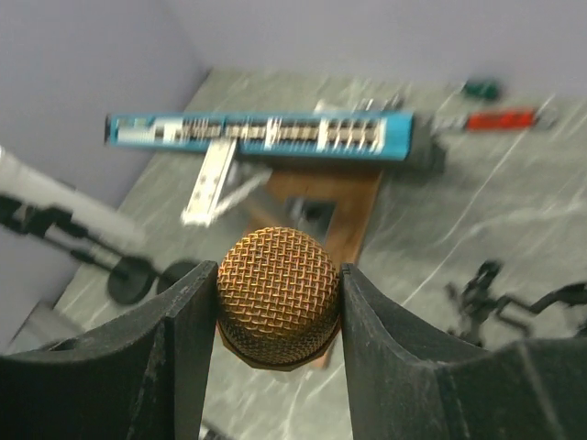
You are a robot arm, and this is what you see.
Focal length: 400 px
viewer distance to pixel (x=578, y=246): 536mm
pixel (x=578, y=246) / pixel (x=1, y=214) distance: 794mm
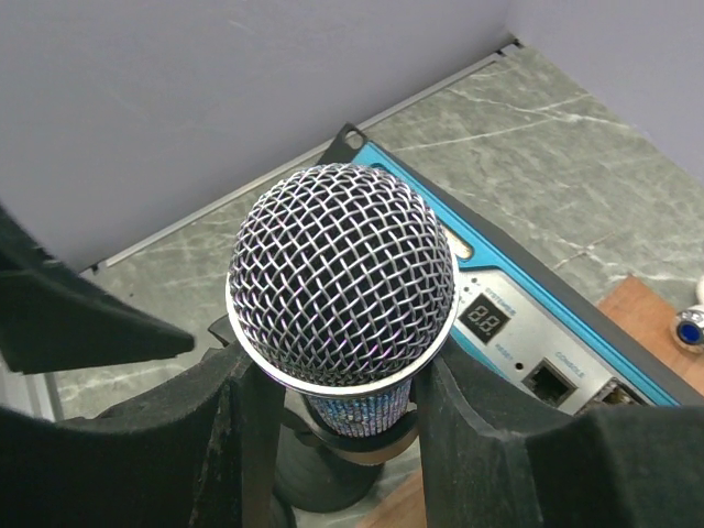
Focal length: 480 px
viewer distance to pixel (x=299, y=279): 98mm
pixel (x=334, y=76) / pixel (x=189, y=358) distance: 363mm
